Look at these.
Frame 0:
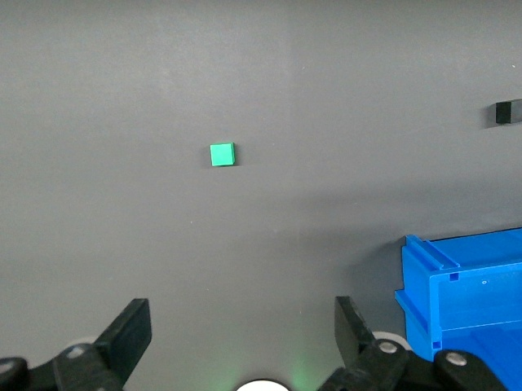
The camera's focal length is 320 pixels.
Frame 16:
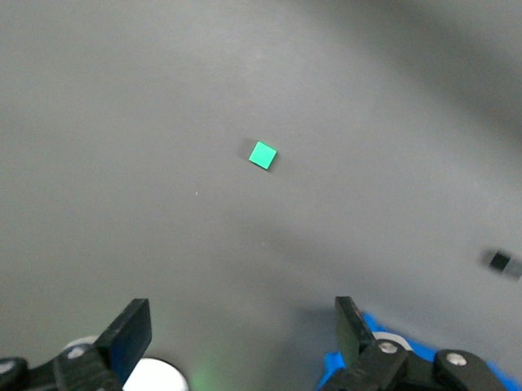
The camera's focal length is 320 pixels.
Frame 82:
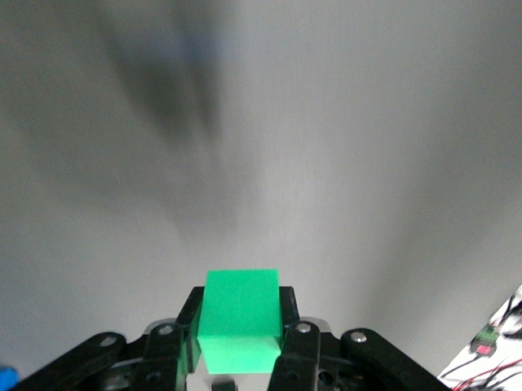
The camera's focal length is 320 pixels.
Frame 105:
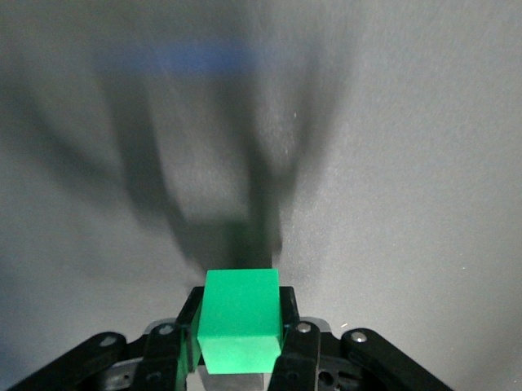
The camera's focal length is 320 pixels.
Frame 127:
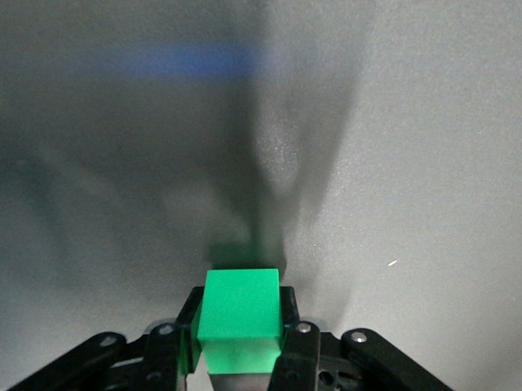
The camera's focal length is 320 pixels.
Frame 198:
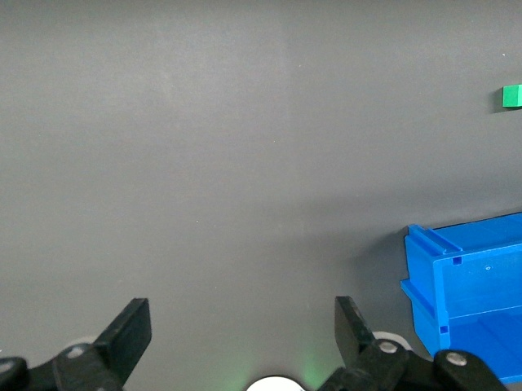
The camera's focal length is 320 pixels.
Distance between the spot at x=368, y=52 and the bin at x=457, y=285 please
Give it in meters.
0.485 m.
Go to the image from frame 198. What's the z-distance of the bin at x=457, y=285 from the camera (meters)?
0.632 m.
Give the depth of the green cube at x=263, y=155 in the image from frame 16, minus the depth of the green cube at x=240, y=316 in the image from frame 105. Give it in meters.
0.410 m.
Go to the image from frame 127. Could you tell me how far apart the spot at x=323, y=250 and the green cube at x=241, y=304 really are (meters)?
0.048 m.
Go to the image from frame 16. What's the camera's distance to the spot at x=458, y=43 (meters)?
0.512 m.
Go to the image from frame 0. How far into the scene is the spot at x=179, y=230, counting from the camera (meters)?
0.604 m.
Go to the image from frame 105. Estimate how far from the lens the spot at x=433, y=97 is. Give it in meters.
0.118 m.
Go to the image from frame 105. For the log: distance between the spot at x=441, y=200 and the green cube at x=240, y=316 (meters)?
0.106 m.
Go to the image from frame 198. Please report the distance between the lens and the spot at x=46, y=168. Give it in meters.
0.587 m.
